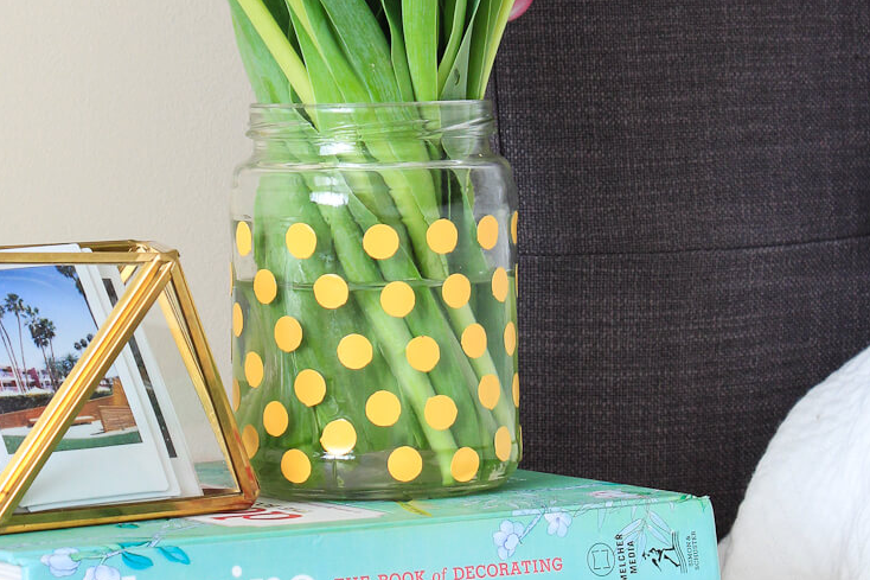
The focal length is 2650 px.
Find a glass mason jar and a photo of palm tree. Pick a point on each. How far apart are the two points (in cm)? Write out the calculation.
Glass mason jar: at (375, 301), depth ≈ 95.9 cm
Photo of palm tree: at (37, 351), depth ≈ 91.6 cm
Gap in the image plane ≈ 11.7 cm
Depth gap = 95.9 - 91.6 = 4.3 cm
Distance = √(gap in the image plane² + depth gap²) = √(11.7² + 4.3²) = 12.5 cm
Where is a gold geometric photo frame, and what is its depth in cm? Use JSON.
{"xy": [74, 396], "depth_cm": 89.8}
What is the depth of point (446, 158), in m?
0.982
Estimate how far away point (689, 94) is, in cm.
121.9
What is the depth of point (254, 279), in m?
0.986
